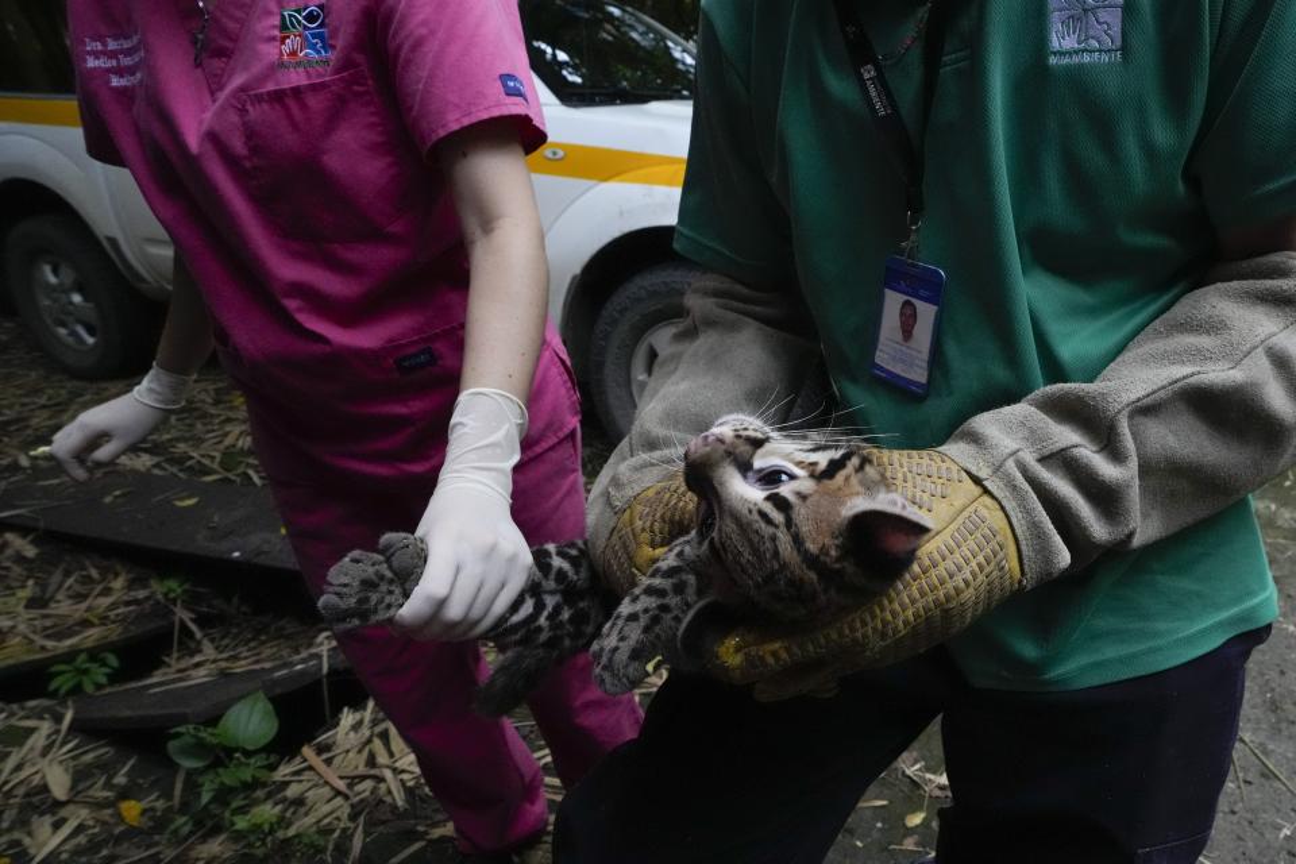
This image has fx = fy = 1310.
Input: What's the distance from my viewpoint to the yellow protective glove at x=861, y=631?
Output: 36.0 inches.
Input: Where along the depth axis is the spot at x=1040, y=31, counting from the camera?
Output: 35.9 inches.
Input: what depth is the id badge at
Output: 39.9 inches.
